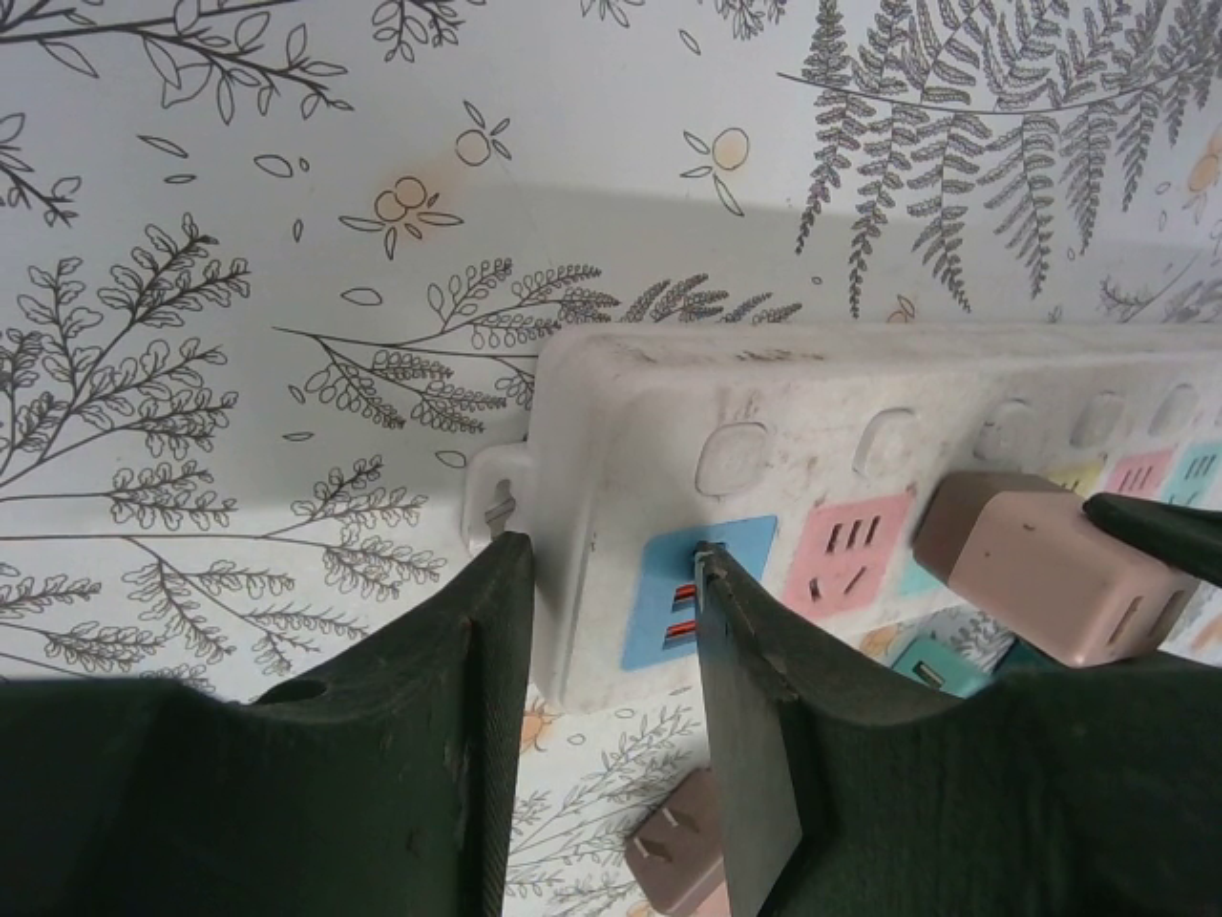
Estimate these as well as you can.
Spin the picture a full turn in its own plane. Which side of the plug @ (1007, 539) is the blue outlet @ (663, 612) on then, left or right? left
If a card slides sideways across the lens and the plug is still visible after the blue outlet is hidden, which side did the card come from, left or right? left
